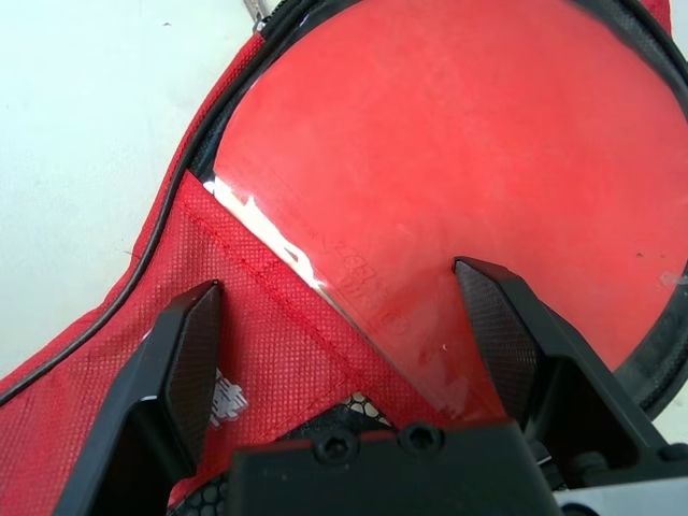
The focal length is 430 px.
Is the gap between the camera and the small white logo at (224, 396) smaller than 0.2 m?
yep
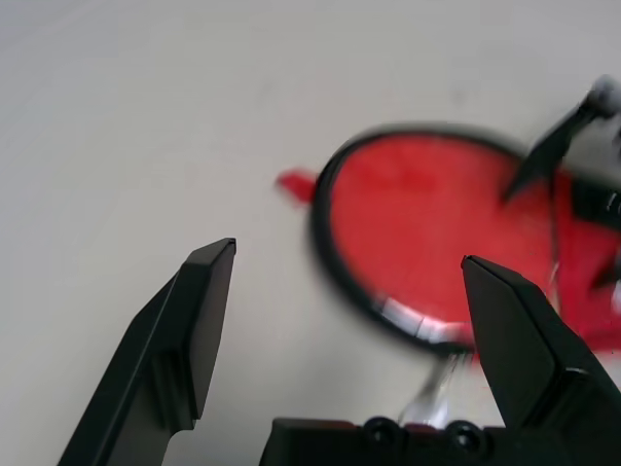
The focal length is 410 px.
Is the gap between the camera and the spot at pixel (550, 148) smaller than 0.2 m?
nope
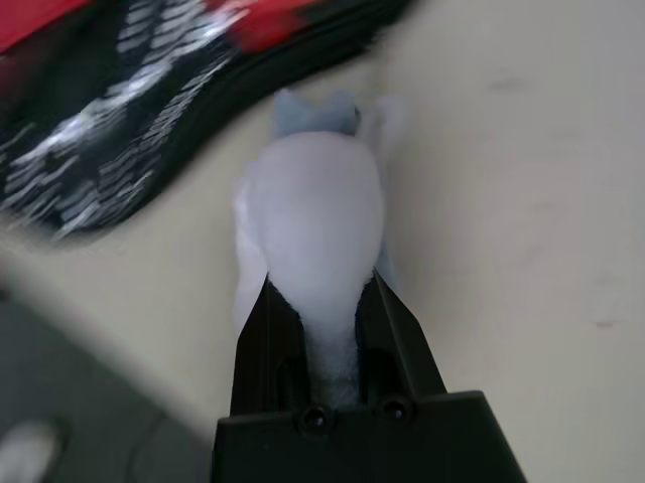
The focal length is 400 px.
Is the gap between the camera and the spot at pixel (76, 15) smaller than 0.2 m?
yep
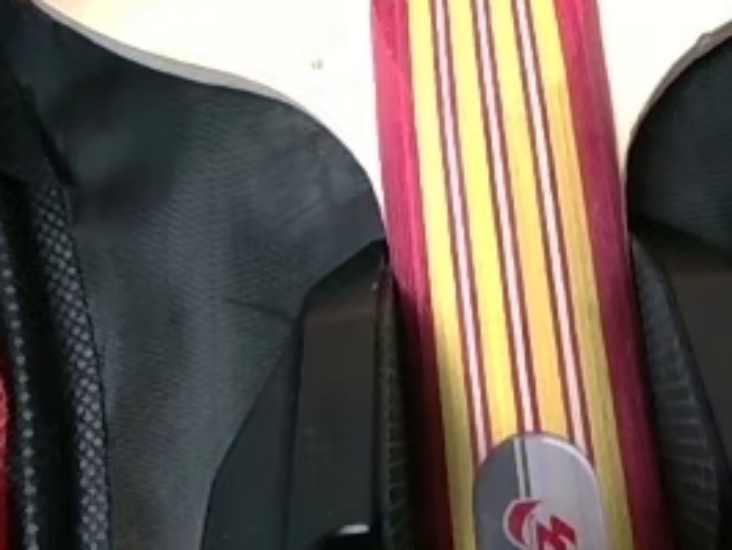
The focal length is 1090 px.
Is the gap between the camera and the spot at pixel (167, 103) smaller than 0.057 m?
nope
